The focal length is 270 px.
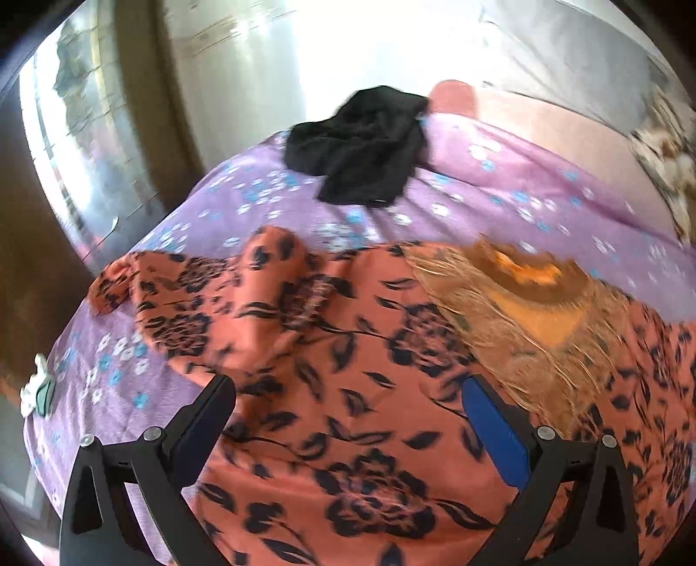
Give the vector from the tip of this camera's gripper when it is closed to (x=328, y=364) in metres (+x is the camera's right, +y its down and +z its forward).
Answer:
(-0.014, 0.016, 0.070)

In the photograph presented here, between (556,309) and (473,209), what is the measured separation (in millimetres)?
197

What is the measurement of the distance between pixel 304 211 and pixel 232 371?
273 mm

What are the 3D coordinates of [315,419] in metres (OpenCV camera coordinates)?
(-0.022, 0.084, 0.172)

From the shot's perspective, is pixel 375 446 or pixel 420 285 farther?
pixel 420 285

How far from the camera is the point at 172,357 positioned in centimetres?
19.7

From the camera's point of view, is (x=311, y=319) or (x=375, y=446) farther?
(x=311, y=319)

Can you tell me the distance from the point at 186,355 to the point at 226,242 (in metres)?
0.204

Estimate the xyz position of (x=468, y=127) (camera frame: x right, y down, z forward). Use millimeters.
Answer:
(224, -316, 379)

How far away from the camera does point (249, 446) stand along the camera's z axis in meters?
0.152

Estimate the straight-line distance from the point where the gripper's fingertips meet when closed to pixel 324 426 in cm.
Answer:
6.7

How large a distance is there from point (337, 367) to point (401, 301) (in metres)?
0.084

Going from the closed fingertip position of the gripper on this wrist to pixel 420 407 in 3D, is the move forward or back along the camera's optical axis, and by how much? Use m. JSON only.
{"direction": "forward", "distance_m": 0.041}

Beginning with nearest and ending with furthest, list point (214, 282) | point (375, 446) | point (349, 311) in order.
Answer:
point (375, 446) → point (349, 311) → point (214, 282)

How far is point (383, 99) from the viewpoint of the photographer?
0.449m

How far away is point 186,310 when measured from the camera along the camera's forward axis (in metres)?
0.254

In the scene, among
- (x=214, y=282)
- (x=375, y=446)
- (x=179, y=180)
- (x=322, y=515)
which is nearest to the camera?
(x=322, y=515)

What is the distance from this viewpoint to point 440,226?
324 millimetres

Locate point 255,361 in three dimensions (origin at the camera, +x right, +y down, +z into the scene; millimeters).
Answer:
(-68, 46, 186)

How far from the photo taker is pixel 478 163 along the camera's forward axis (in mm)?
399

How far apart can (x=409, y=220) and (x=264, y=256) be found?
0.673 feet

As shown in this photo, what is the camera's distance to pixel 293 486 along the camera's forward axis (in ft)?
0.430

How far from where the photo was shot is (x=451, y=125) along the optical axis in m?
0.394

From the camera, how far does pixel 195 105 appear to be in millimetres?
687

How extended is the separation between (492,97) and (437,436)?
58.8 cm

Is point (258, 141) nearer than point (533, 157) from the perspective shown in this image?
No

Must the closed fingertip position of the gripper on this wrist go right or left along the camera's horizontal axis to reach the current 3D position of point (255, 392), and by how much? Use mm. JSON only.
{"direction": "left", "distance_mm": 64}
